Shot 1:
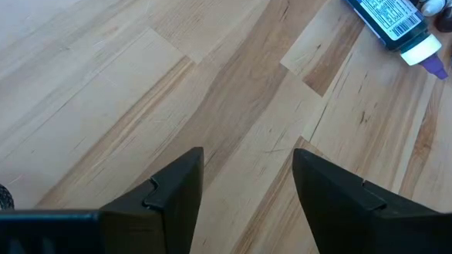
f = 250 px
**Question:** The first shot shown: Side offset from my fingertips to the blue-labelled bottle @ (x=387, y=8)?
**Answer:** right by 12.5 centimetres

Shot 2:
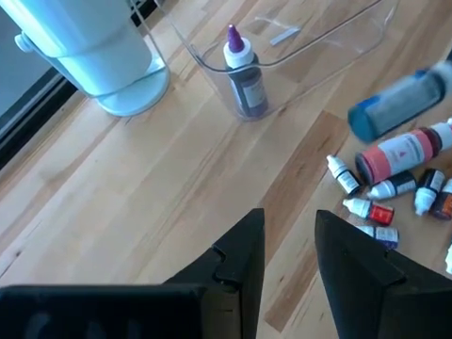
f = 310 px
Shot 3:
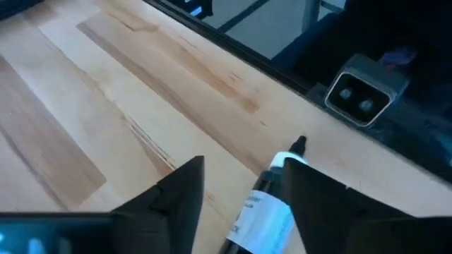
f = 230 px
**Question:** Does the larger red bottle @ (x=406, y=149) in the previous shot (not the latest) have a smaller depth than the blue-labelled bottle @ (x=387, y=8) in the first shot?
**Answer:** no

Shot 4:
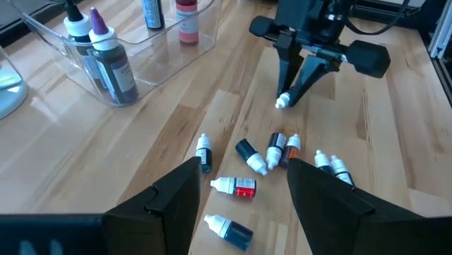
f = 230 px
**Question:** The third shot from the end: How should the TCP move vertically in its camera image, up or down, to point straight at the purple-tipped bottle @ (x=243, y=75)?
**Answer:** up

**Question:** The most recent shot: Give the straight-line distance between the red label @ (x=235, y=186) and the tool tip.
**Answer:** ~13.9 centimetres

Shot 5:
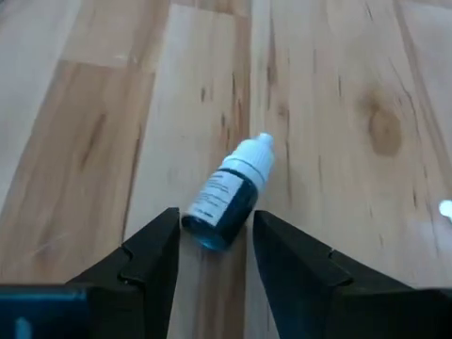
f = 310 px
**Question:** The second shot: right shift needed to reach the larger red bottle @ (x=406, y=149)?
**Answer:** yes

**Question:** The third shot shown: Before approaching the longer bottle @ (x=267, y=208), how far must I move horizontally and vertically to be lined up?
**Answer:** right by 1.5 centimetres and down by 4.2 centimetres

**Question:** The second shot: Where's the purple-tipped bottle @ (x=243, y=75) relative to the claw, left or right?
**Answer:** left

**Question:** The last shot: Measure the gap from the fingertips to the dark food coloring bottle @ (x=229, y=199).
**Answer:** ~1.3 centimetres

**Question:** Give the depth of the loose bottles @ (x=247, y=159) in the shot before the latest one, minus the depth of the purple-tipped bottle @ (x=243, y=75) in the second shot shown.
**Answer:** -4.7 centimetres

